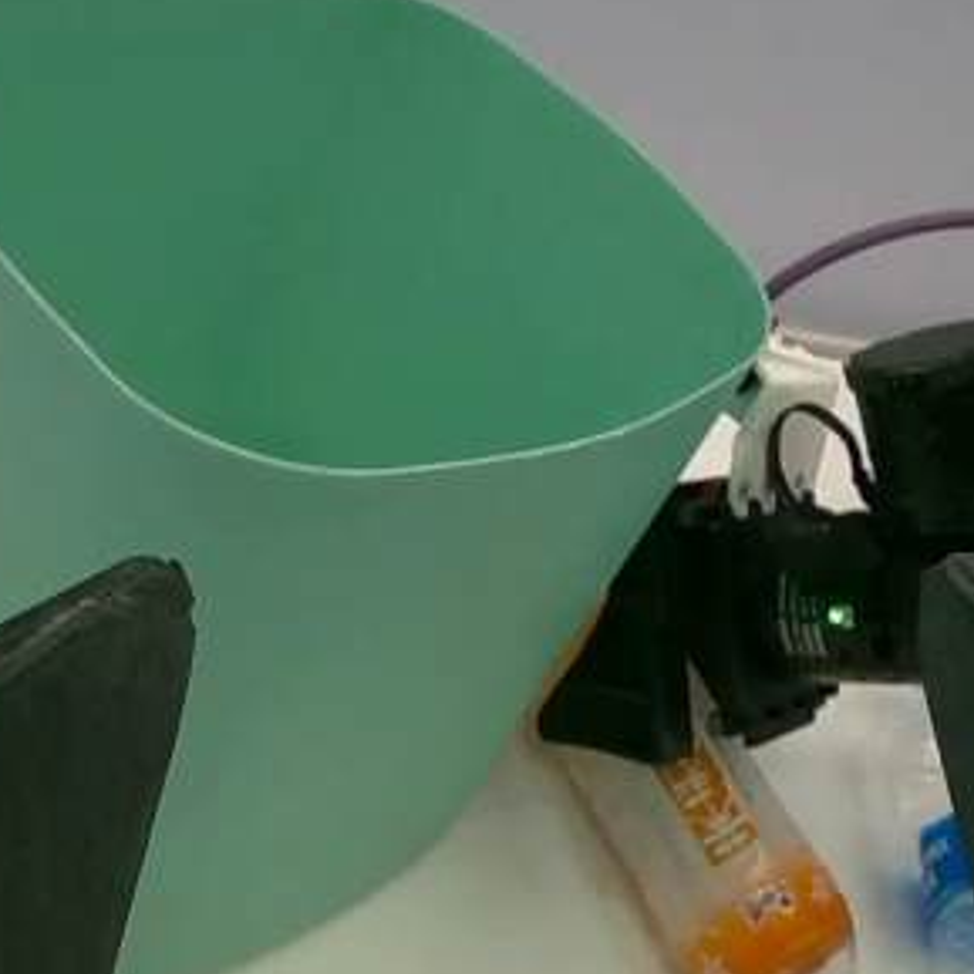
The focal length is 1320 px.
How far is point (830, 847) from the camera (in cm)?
57.9
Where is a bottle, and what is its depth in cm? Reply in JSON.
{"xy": [743, 898], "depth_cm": 47.2}
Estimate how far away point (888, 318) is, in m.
0.938
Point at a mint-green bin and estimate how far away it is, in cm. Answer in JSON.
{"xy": [271, 288], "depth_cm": 48.5}
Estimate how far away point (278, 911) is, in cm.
42.3
